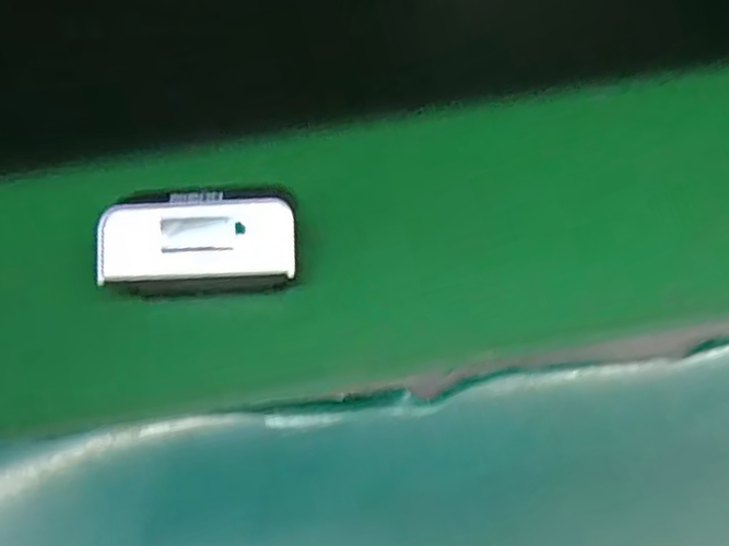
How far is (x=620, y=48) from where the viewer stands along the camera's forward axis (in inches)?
27.55

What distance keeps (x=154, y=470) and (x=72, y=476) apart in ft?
0.092

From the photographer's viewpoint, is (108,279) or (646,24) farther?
(646,24)

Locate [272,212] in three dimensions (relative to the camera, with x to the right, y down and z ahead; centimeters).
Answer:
(-3.5, -2.3, 29.0)

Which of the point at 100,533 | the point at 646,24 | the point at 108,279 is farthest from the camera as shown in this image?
the point at 646,24

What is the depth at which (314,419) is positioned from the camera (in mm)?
263

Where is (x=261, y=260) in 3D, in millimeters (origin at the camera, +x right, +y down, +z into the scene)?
(-39, -5, 291)

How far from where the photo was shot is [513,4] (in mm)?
718

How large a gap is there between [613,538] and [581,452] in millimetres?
29

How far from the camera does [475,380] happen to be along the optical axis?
265 mm

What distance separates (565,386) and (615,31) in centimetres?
53.0

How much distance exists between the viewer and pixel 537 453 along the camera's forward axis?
25.7 cm

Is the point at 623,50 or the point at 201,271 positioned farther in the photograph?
the point at 623,50

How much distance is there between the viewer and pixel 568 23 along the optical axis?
2.303 ft

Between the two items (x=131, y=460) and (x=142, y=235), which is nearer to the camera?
(x=131, y=460)

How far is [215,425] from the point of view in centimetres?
26.4

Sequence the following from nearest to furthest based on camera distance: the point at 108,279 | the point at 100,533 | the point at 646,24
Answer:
the point at 100,533 → the point at 108,279 → the point at 646,24

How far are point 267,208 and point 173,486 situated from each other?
10.5 centimetres

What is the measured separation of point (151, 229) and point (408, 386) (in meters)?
0.115

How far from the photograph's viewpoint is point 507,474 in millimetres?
255

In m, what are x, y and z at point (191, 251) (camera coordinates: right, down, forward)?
(-0.066, -0.008, 0.294)

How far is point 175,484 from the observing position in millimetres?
253

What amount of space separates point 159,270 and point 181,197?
0.098 feet
